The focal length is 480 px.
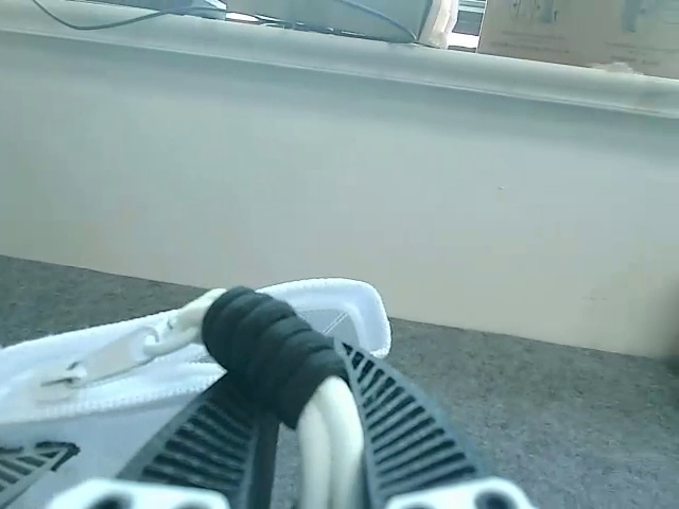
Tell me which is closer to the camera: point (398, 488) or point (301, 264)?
point (398, 488)

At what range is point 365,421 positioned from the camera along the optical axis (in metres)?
0.096

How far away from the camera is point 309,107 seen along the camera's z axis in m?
0.453

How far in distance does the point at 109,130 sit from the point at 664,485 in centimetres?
58.0

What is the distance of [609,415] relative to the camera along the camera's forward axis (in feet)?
1.435

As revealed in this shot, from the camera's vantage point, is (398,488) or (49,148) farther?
(49,148)

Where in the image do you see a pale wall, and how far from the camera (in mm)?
(424, 191), 480 mm

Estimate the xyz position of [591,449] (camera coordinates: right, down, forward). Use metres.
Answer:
(0.194, 0.159, 0.392)

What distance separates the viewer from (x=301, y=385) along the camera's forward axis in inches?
4.02

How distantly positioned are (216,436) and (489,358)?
44.0 cm

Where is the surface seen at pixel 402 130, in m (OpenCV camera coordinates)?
(0.047, -0.118, 0.456)

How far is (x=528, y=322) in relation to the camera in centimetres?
52.5

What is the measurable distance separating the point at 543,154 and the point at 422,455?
0.424m

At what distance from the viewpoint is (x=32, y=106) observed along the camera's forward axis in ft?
1.565

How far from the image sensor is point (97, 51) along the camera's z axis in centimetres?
45.0

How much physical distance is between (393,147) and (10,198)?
412 millimetres

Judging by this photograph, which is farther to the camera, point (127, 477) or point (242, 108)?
point (242, 108)

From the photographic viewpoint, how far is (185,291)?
1.735 ft
